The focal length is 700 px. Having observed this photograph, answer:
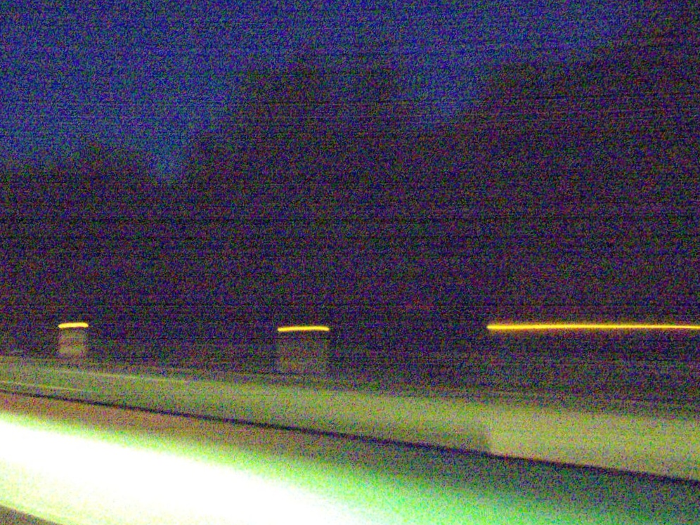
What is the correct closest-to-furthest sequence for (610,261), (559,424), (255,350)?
(559,424), (610,261), (255,350)

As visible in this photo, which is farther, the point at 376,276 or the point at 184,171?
the point at 184,171

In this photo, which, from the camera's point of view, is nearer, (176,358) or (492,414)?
(492,414)

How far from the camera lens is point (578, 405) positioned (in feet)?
46.3

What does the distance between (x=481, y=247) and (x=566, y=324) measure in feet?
18.3

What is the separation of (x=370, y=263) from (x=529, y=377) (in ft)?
36.4

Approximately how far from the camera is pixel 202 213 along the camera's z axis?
132 ft

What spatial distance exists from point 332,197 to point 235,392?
2078 cm

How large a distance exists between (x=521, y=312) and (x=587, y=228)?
3425 millimetres

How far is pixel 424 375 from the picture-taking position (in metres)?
22.2

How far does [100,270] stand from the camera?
39.0 metres

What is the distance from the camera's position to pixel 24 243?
47220 millimetres

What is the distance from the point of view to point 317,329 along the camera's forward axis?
1162 inches

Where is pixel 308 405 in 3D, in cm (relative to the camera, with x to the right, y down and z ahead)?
(-77, 251, 1265)

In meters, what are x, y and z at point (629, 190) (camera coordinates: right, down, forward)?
(9.84, -2.44, 27.60)

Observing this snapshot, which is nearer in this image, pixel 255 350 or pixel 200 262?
pixel 255 350

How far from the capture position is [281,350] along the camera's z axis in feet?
85.1

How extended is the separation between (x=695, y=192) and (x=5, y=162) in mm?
47764

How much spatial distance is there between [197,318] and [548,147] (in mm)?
16269

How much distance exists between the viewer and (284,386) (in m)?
16.9

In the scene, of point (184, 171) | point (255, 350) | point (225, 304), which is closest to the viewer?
point (255, 350)

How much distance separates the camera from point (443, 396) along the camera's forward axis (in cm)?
1570

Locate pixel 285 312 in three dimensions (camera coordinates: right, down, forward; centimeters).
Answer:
(-279, 208, 2996)
